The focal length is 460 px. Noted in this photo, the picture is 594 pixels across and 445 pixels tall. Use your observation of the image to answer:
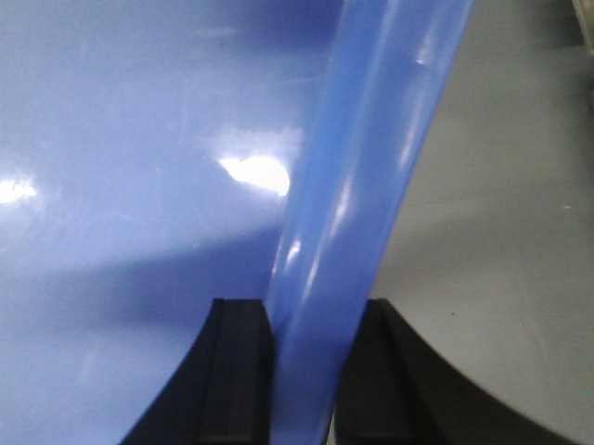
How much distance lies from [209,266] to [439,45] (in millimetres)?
96

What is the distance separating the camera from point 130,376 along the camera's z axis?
0.516 feet

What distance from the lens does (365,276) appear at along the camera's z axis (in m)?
0.099

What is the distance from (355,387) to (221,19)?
0.346ft

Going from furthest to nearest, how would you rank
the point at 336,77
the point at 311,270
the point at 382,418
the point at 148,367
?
the point at 148,367
the point at 336,77
the point at 311,270
the point at 382,418

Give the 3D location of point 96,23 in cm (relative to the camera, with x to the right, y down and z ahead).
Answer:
(-5.7, -5.3, 13.2)

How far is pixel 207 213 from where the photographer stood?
0.477 ft

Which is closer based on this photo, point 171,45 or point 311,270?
point 311,270

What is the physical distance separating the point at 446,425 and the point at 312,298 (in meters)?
0.038

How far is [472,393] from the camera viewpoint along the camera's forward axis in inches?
2.88

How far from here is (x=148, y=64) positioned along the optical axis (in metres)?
0.135

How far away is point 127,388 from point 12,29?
11.8cm

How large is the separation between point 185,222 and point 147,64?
0.049 metres

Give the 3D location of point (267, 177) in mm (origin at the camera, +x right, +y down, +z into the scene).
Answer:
(-9, -9, 142)

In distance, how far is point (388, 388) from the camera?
0.081 metres

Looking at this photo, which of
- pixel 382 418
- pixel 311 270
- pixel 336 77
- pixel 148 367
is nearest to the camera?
pixel 382 418

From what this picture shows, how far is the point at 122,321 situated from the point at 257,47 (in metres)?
0.098

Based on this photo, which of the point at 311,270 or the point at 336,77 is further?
the point at 336,77

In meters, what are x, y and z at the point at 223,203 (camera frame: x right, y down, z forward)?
(-0.023, -0.001, 0.144)

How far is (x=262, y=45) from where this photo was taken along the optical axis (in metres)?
0.135

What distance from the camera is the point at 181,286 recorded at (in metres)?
0.151

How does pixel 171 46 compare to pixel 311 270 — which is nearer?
pixel 311 270

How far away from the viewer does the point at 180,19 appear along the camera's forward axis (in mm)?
133
